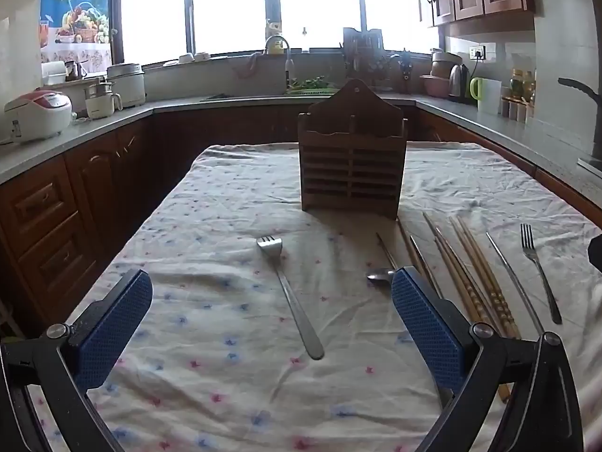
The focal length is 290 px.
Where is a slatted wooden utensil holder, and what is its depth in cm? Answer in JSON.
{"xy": [353, 136], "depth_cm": 35.9}
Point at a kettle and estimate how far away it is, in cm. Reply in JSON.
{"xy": [460, 75], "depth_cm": 126.9}
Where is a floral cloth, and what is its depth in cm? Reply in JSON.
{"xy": [214, 394], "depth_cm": 16.5}
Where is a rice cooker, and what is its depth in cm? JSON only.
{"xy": [42, 113], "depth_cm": 89.7}
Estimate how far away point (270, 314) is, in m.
0.240
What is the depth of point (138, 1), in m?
1.915
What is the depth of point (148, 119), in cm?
146.4
